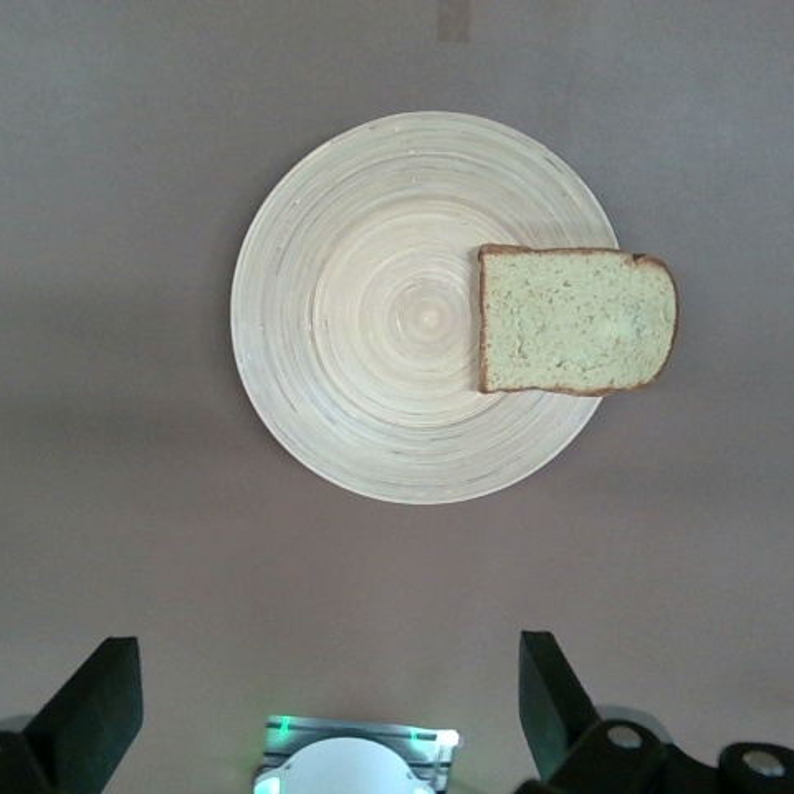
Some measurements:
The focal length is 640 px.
I need the approach-axis distance from the fingertips to the bread. Answer in a sentence. Answer: Projected onto the approach axis, the distance from the fingertips to the bread comes to 32.6 cm.
How far to go forward till I'm level with the plate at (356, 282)? Answer in a sentence. Answer: Along where the gripper points, the separation between its tips and the plate is 35.8 cm.
need to line up on the bread, how much each way
Answer in a sentence. Answer: Aligning the claw with the bread in the gripper frame takes 16.4 cm right and 9.6 cm up.
Give the vertical distance between the gripper's pointing direction and the plate in the hand-mounted camera view. Answer in a sentence. Answer: Seen from the wrist camera, the plate sits off the gripper axis vertically, at 12.8 cm up.
